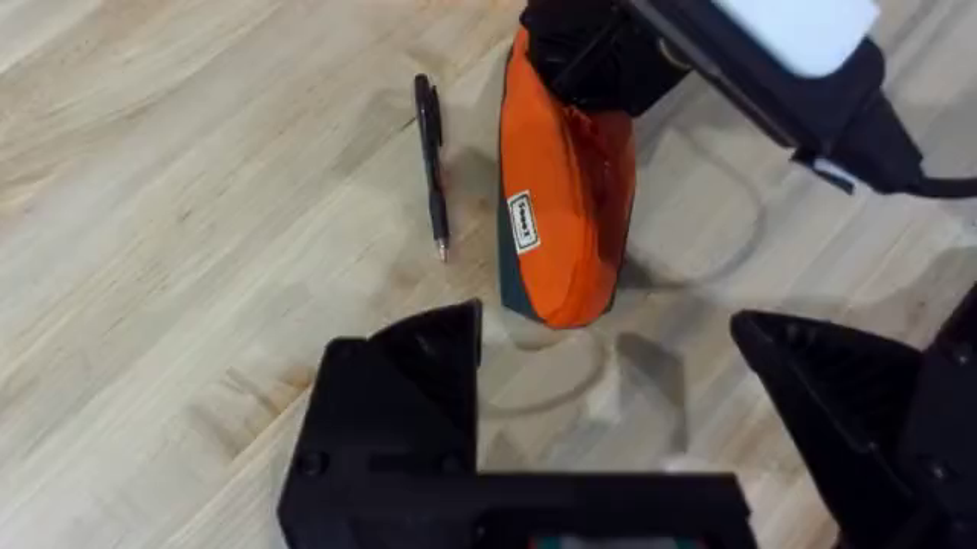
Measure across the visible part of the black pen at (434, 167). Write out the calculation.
True size ~ 13.8 cm
Edge pixels: (424, 76), (445, 259)
Size in pixels = sqrt((445 - 424)**2 + (259 - 76)**2) = 184 px
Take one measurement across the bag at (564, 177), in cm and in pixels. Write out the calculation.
True size ~ 8.7 cm
Edge pixels: (502, 176), (636, 179)
Size in pixels = sqrt((636 - 502)**2 + (179 - 176)**2) = 134 px
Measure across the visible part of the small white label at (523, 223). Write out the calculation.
True size ~ 3.9 cm
Edge pixels: (518, 194), (529, 251)
Size in pixels = sqrt((529 - 518)**2 + (251 - 194)**2) = 58 px
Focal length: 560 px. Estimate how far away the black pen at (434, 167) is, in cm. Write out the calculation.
Distance from the camera = focal length * true size / size in pixels = 560 * 13.8 / 184 = 42.0 cm
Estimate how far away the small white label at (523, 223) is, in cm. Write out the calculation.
Distance from the camera = focal length * true size / size in pixels = 560 * 3.9 / 58 = 37.7 cm
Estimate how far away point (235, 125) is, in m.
0.401
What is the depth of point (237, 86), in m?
0.408
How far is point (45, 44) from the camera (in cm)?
40.7
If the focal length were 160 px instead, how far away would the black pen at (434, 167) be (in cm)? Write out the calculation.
Distance from the camera = focal length * true size / size in pixels = 160 * 13.8 / 184 = 12.0 cm
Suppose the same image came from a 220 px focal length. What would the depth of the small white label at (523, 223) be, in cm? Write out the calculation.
Distance from the camera = focal length * true size / size in pixels = 220 * 3.9 / 58 = 14.8 cm
